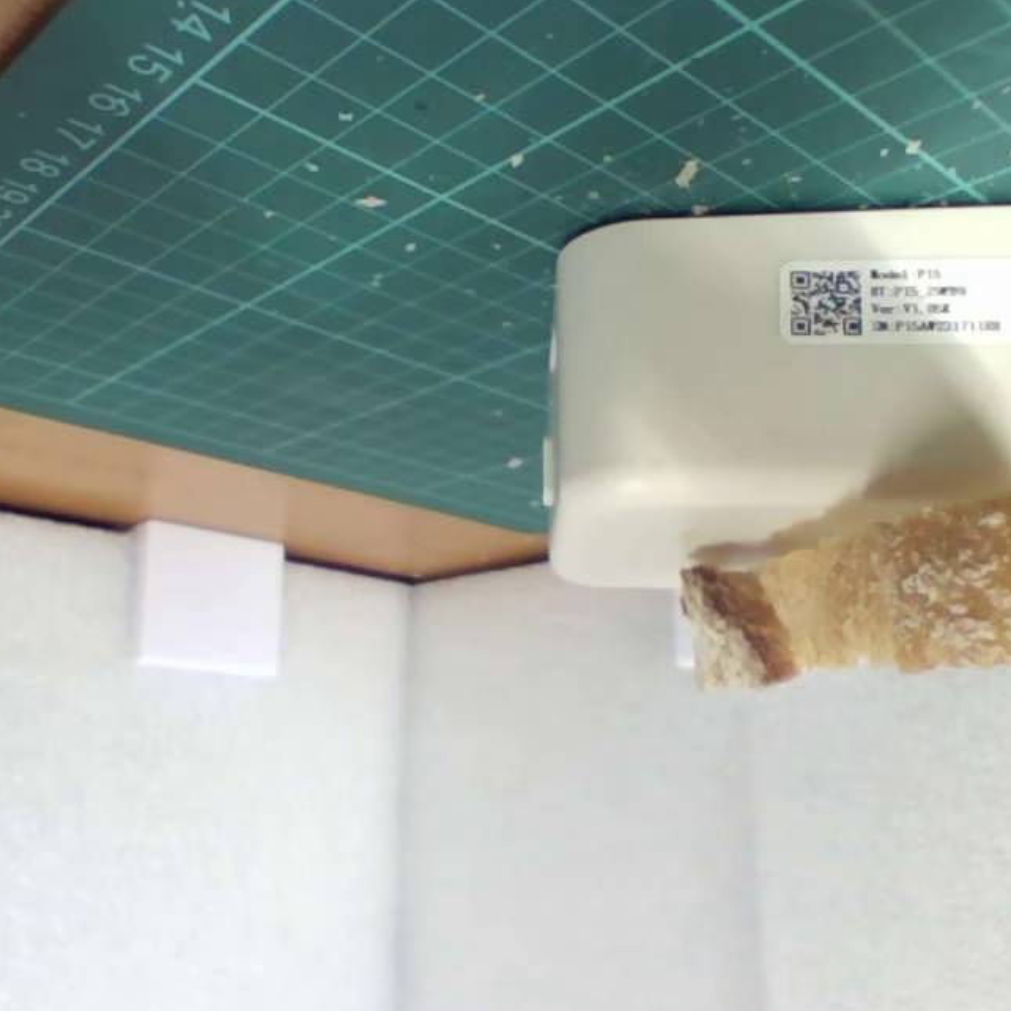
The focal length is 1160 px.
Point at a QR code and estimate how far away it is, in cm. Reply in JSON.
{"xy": [827, 314], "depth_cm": 23.6}
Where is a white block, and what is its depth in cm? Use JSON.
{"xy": [211, 574], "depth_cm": 54.8}
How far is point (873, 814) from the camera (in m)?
0.433
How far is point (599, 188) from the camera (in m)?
0.239
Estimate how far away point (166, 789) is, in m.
0.527
